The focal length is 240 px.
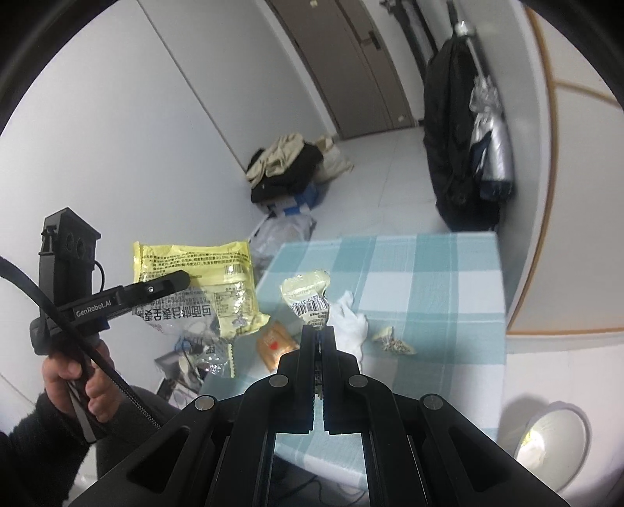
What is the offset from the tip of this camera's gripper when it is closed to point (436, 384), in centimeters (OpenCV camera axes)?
(13.6, 9.4, 9.9)

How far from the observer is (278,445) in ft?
0.825

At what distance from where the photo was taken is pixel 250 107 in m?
1.412

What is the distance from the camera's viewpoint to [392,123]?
2.020 metres

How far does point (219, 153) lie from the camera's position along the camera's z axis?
49.22 inches

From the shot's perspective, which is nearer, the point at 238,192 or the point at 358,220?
the point at 358,220

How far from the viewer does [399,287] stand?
1.119ft

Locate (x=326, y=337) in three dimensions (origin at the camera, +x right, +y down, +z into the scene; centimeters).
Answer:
(0.4, 3.1, 10.8)

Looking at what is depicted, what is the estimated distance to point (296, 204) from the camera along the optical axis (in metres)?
1.483

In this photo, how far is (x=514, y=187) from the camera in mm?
299

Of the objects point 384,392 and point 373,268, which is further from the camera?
point 373,268

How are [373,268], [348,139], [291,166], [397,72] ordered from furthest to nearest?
[348,139], [397,72], [291,166], [373,268]

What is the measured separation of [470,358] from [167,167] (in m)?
1.385

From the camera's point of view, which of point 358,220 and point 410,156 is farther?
point 410,156

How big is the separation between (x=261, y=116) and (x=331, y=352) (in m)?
1.892

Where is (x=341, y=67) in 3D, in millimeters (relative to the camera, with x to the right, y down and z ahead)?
(235, -1988, 1722)

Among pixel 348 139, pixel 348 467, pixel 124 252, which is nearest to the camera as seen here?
pixel 348 467

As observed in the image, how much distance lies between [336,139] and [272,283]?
2405mm

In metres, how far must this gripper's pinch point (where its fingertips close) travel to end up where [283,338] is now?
0.236

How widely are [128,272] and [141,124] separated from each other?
758 millimetres

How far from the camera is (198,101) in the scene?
1070 mm

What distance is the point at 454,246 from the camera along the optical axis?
1.115ft

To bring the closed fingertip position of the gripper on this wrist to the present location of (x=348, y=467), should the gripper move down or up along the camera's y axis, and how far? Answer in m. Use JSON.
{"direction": "down", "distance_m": 0.187}

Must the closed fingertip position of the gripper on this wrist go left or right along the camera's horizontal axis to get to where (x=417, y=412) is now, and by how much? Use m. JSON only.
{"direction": "right", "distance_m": 0.031}

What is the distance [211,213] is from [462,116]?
1.269m

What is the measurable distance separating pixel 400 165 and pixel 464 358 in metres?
1.549

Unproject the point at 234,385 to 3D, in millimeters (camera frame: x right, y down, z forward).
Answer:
(-133, 186, 341)
